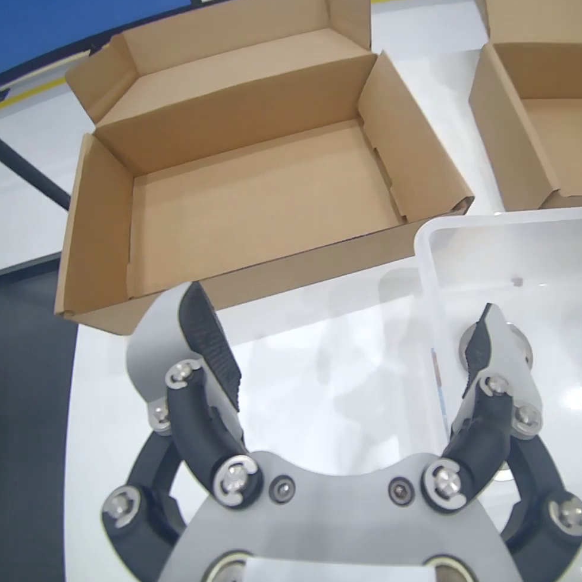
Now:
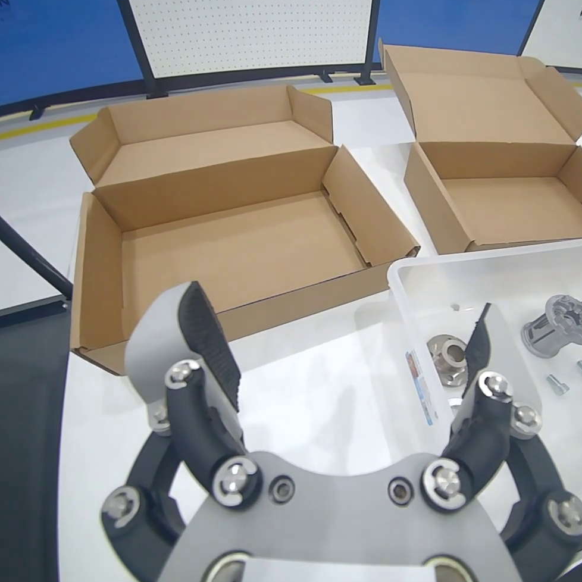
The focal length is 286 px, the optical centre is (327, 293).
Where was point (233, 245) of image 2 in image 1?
[246, 191]
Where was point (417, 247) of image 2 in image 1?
[469, 197]
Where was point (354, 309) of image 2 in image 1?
[381, 274]
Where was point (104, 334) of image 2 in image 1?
[101, 294]
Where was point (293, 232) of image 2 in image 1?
[316, 175]
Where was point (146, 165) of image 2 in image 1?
[152, 98]
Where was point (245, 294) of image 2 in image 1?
[254, 251]
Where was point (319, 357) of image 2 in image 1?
[331, 332]
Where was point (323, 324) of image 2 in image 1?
[340, 291]
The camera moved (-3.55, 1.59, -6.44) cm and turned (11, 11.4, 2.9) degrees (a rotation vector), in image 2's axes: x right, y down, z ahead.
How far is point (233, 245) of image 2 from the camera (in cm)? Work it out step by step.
Match in image 1: (246, 191)
Lens distortion: small
Without the rotation = (246, 191) rotated by (-11, -11.4, -2.9) degrees = (182, 250)
Disparity in x = 182 − 233 = -51 px
Pixels from centre = 182 − 327 = -145 px
Depth = (focal length × move right − pixels from centre × move ahead) ÷ disparity = (286 × (-3.55) − (-145) × (-6.44)) ÷ (-51) = (-1015.3 − 933.8) ÷ (-51) = -1949.1 ÷ (-51) = 38.2 cm
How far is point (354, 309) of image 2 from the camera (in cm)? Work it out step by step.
Match in image 1: (381, 274)
Lens distortion: small
Without the rotation = (381, 274) rotated by (-11, -11.4, -2.9) degrees = (324, 328)
Disparity in x = 324 − 354 = -30 px
Pixels from centre = 324 − 327 = -3 px
Depth = (focal length × move right − pixels from centre × move ahead) ÷ disparity = (286 × (-3.55) − (-3) × (-6.44)) ÷ (-30) = (-1015.3 − 19.32) ÷ (-30) = -1034.62 ÷ (-30) = 34.5 cm
